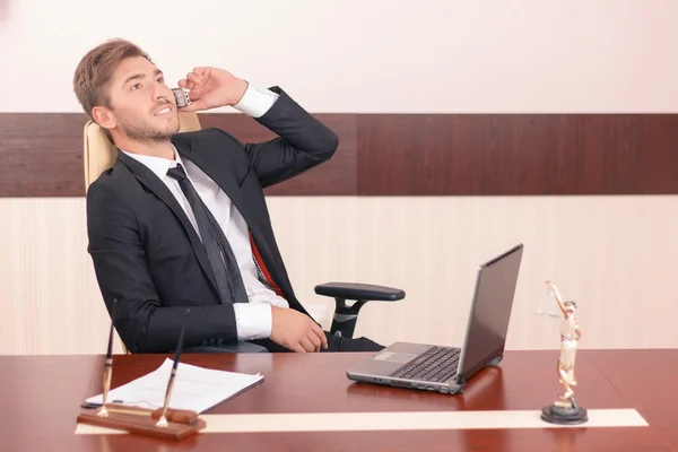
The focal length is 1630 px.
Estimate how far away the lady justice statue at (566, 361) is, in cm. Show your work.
Edge pixels: (554, 283), (558, 424)
True size parallel to the image plane ≈ 30.3 cm
Apparent size = √((558 - 554)² + (424 - 283)²) = 141 px
Distance from the camera = focal length × true size / apparent size = 1630 × 30.3 / 141 = 350.3 cm
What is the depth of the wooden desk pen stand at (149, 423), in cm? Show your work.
Edge pixels: (77, 416), (204, 426)
True size parallel to the image plane ≈ 27.2 cm
Apparent size = √((204 - 77)² + (426 - 416)²) = 127 px
Distance from the camera = focal length × true size / apparent size = 1630 × 27.2 / 127 = 349.1 cm
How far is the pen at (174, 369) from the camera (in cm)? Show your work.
Edge pixels: (189, 310), (160, 427)
True size parallel to the image plane ≈ 25.4 cm
Apparent size = √((189 - 160)² + (427 - 310)²) = 121 px
Distance from the camera = focal length × true size / apparent size = 1630 × 25.4 / 121 = 342.2 cm
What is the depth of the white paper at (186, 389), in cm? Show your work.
Edge pixels: (82, 404), (263, 376)
True size parallel to the image plane ≈ 41.3 cm
Apparent size = √((263 - 82)² + (404 - 376)²) = 183 px
Distance from the camera = focal length × true size / apparent size = 1630 × 41.3 / 183 = 367.9 cm
